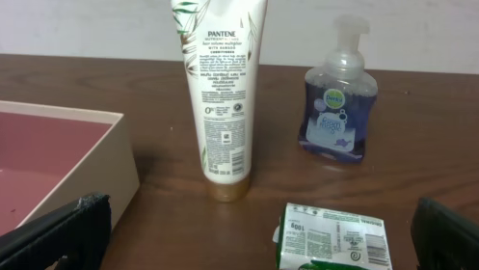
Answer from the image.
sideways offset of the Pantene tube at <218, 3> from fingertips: 0.03 m to the left
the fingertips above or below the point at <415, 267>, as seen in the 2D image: Above
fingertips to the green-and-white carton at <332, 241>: 0.18 m
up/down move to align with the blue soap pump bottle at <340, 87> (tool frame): 0.05 m down
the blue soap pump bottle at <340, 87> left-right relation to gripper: Right
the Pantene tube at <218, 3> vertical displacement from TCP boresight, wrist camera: 0.04 m up
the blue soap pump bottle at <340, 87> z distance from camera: 0.33 m
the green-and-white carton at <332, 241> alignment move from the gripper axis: 0.06 m to the right and 0.13 m down
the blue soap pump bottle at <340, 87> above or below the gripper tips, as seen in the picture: Above
